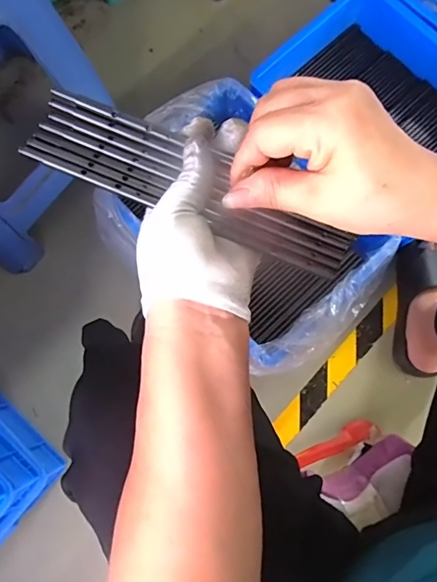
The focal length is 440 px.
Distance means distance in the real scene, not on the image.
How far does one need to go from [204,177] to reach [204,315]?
3.50 inches

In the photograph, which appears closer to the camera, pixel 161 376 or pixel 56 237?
pixel 161 376

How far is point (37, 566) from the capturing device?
2.634 feet

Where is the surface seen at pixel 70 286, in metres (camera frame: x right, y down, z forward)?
(-0.286, -0.008, 0.859)

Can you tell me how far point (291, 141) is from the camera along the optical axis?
0.234 metres

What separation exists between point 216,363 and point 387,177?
0.137 metres

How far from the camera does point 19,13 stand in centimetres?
52.5

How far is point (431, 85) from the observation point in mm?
838

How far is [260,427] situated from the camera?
1.300ft

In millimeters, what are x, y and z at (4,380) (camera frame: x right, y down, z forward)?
(-374, 157, 776)

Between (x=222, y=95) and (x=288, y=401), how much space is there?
1.737ft

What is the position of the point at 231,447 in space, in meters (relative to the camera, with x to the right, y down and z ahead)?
(0.008, 0.093, 0.263)

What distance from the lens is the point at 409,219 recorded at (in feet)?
0.776

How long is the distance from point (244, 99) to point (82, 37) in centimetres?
45.6

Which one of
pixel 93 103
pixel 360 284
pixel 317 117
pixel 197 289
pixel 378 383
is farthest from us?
pixel 378 383

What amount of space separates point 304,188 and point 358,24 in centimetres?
84.8

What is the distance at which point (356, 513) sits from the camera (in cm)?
49.2

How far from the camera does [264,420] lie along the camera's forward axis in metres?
0.406

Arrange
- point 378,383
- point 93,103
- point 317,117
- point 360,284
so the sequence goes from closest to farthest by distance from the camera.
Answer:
point 317,117, point 93,103, point 360,284, point 378,383

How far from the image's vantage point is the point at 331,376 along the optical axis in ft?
2.535

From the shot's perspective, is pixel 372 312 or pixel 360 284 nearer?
pixel 360 284

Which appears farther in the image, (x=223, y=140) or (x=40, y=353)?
(x=40, y=353)

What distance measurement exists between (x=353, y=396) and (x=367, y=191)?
1.984 ft
